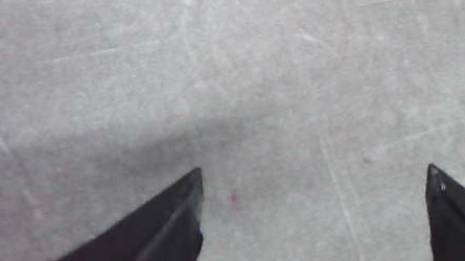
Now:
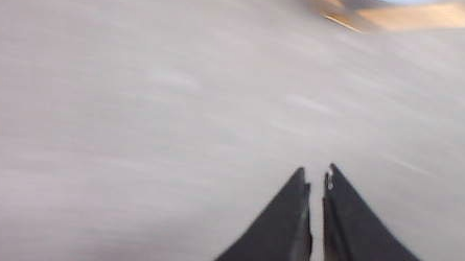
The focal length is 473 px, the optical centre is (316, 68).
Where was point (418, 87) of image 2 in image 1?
out of view
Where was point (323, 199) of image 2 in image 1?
on the gripper
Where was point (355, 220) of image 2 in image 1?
on the gripper
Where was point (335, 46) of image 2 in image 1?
out of view
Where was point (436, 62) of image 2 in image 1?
out of view
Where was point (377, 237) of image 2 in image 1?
on the gripper
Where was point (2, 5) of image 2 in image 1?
out of view
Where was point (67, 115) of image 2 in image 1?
out of view
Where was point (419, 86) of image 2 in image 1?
out of view
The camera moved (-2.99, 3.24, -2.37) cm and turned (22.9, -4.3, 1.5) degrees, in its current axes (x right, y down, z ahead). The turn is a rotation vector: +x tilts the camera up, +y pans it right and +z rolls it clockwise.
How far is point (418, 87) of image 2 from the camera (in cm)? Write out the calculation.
In image 1: out of view, so can't triangulate
Depth ≈ 31.3 cm
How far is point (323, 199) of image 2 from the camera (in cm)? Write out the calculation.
In image 1: it moves with the camera, so can't triangulate
Depth ≈ 10.9 cm
